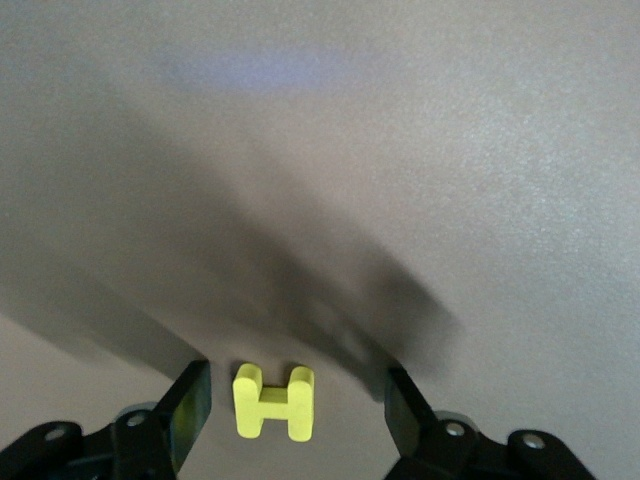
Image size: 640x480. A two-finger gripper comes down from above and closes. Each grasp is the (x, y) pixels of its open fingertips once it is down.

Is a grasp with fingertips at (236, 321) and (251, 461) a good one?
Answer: Yes

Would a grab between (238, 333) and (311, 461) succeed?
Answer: No

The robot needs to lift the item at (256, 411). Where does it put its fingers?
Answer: [[211, 397], [342, 403]]

